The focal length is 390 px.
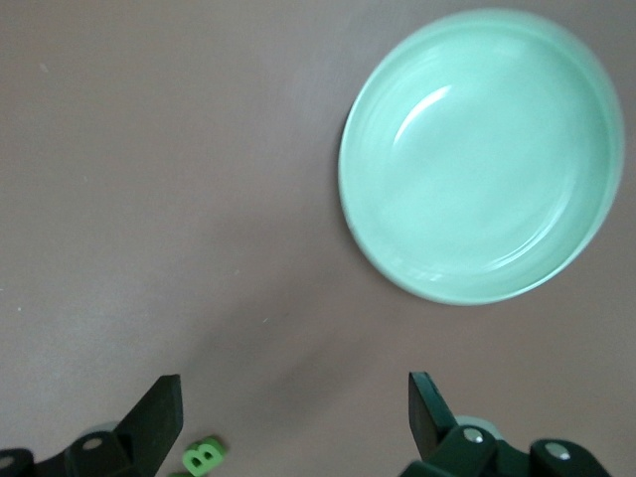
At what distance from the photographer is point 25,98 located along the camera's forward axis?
0.276 m

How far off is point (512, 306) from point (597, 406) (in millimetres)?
127

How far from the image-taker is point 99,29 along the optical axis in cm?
27.0

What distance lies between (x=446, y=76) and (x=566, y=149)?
0.352ft

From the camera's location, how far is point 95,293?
0.991 ft

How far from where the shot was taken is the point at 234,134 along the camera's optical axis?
0.937 feet

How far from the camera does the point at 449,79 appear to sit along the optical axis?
0.281 metres

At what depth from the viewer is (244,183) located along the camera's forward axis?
292 millimetres

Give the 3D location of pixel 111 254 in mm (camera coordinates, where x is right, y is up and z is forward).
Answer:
(-162, -12, 297)

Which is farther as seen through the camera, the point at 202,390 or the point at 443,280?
the point at 202,390

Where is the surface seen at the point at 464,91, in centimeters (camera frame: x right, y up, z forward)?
(10.7, 11.0, 28.3)

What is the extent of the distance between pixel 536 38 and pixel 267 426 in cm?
36.0

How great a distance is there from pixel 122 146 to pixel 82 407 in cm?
21.9

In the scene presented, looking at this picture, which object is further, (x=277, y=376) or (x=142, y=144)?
(x=277, y=376)

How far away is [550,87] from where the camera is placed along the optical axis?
27.9 cm

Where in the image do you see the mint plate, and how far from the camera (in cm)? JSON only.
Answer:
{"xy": [481, 159], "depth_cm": 29.2}

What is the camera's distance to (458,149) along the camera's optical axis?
0.291m

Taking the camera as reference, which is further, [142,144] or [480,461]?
[142,144]
